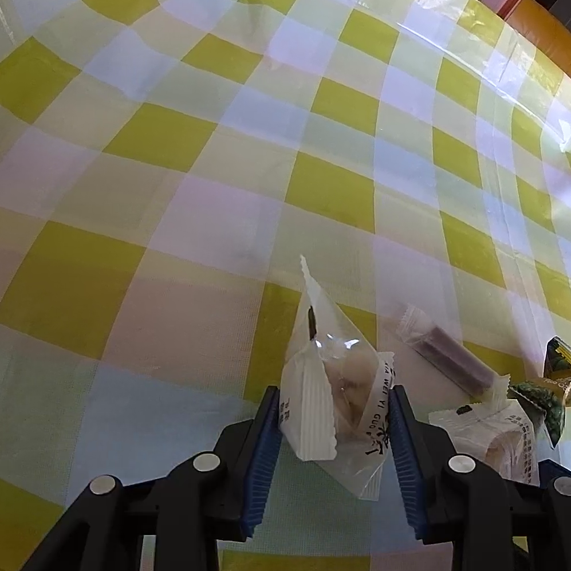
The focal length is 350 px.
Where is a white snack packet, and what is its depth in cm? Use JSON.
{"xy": [336, 382], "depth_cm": 10.8}
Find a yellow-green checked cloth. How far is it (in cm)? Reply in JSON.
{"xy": [123, 126], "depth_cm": 16.3}
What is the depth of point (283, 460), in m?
0.12
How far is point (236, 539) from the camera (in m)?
0.06
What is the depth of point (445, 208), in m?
0.26
